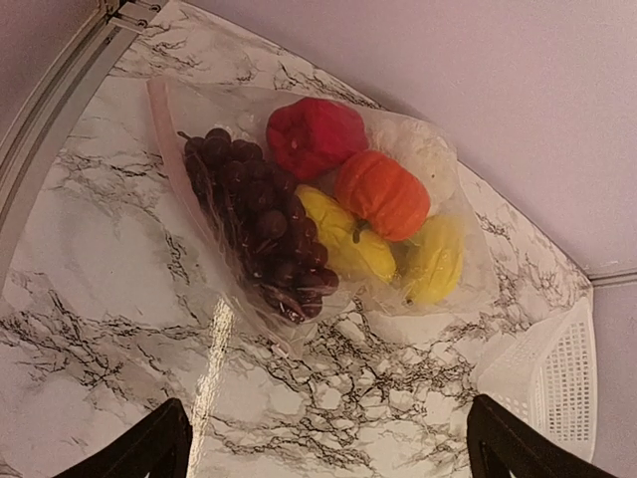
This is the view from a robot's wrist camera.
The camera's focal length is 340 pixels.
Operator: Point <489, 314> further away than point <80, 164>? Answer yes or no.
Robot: Yes
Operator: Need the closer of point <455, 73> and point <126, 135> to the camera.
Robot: Point <126, 135>
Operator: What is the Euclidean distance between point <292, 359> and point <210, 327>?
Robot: Approx. 7.6cm
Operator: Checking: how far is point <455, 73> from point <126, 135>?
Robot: Approx. 34.4cm
